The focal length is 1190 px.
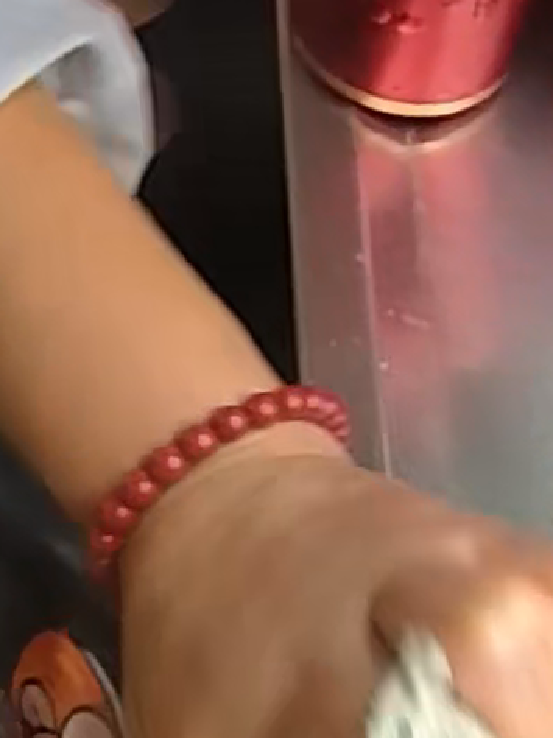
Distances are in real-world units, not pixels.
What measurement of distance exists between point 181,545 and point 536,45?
10.17 inches

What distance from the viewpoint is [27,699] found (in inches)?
11.50

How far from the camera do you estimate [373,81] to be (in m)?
0.40

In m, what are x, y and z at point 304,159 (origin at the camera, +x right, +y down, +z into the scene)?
(0.011, -0.077, 0.445)

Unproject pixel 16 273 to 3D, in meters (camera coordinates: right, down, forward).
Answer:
(-0.057, -0.021, 0.265)

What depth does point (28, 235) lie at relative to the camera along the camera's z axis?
0.27 m

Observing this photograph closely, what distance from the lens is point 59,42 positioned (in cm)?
28.7

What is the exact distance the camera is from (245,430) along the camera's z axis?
0.825 feet

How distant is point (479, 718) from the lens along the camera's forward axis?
0.17 m

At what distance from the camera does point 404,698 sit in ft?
0.53

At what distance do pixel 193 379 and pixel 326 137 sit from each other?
0.644 feet

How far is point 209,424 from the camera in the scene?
9.81 inches

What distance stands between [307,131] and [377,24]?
0.207 ft

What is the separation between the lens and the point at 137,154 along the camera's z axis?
0.35 metres

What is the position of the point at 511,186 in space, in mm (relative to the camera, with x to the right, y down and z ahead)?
(86, -66, 433)
